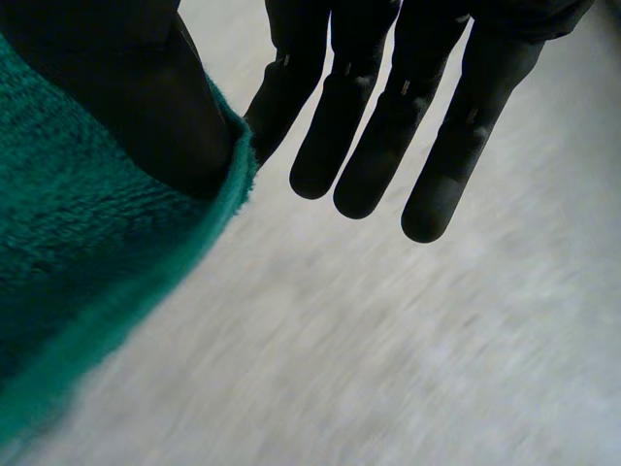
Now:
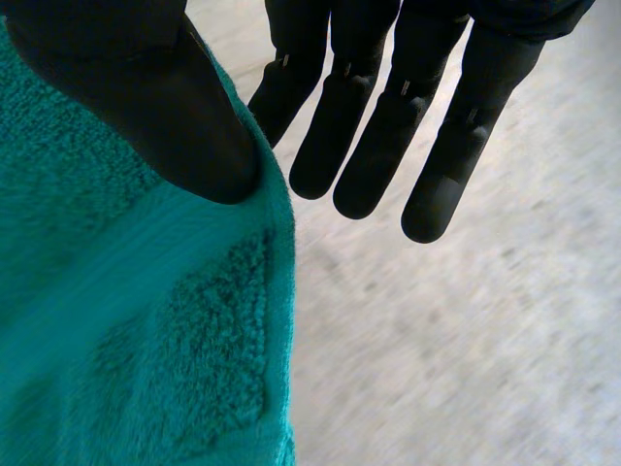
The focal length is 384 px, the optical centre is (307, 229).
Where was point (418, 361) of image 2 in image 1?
[295, 300]
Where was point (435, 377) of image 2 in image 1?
[312, 315]
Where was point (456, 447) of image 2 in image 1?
[330, 380]
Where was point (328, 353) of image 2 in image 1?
[196, 294]
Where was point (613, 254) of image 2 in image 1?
[500, 195]
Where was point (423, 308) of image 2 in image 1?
[303, 247]
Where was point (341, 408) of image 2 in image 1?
[208, 348]
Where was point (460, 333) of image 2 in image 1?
[341, 272]
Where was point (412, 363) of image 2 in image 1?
[289, 302]
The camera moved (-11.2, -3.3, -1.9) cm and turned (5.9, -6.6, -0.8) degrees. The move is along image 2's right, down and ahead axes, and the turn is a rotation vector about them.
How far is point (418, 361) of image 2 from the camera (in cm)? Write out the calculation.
In image 1: (295, 300)
Lens distortion: small
Corrected for the turn = (295, 300) rotated by (-5.9, 6.6, 0.8) degrees = (338, 342)
Shift in x = 338 - 418 = -80 px
Pixels from centre = 338 - 307 = 31 px
Depth = (focal length * move right - pixels from centre * move ahead) / shift = (384 * (-11.2) - 31 * (-1.9)) / (-80) = (-4300.8 - (-58.9)) / (-80) = -4241.9 / (-80) = 53.0 cm
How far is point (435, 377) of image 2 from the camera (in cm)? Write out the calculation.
In image 1: (312, 315)
Lens distortion: small
Corrected for the turn = (312, 315) rotated by (-5.9, 6.6, 0.8) degrees = (356, 359)
Shift in x = 356 - 435 = -79 px
Pixels from centre = 356 - 307 = 49 px
Depth = (focal length * move right - pixels from centre * move ahead) / shift = (384 * (-11.2) - 49 * (-1.9)) / (-79) = (-4300.8 - (-93.1)) / (-79) = -4207.7 / (-79) = 53.3 cm
